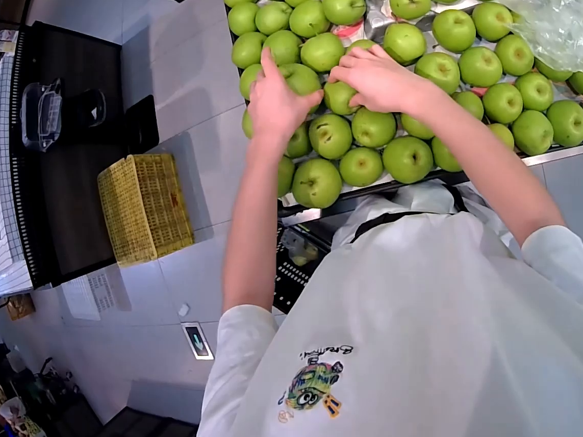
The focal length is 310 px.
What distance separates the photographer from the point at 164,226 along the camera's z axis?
163.7 cm

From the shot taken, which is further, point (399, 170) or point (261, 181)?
point (399, 170)

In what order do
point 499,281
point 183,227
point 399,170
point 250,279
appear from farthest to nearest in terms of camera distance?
point 183,227, point 399,170, point 250,279, point 499,281

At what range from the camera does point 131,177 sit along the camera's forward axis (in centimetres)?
151.8

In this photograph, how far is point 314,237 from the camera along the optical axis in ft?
4.190

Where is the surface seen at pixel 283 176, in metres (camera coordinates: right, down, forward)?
(-0.015, -0.075, 0.561)

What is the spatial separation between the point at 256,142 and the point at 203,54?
1.439 m

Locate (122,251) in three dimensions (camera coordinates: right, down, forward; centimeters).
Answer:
(-99.7, 18.5, 163.2)

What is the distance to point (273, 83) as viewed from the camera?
16.78 inches

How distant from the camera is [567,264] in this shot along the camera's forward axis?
0.784ft

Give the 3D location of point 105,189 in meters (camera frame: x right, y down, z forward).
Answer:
(-1.101, -0.169, 1.602)

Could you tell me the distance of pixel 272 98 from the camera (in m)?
0.425

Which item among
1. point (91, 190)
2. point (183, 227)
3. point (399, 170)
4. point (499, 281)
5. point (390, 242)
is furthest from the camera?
point (183, 227)

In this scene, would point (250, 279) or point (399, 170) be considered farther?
point (399, 170)

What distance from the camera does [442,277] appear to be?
308 millimetres

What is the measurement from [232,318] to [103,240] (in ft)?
5.100

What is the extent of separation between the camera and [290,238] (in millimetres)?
1392

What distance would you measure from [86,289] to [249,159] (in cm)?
232.1

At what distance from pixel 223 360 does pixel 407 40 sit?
0.534m

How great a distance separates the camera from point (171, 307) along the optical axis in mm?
2038

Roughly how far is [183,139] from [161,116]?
9.52 inches

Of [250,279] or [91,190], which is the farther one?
[91,190]

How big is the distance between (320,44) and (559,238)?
1.551 feet
